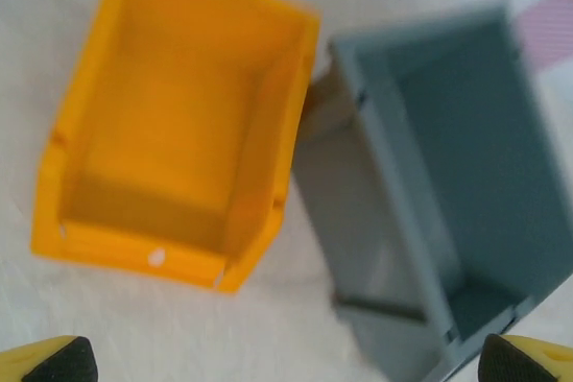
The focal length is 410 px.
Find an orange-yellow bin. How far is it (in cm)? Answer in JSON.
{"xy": [163, 180], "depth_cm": 27.8}
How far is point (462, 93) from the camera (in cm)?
31.5
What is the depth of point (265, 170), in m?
0.25
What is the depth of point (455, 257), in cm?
37.7
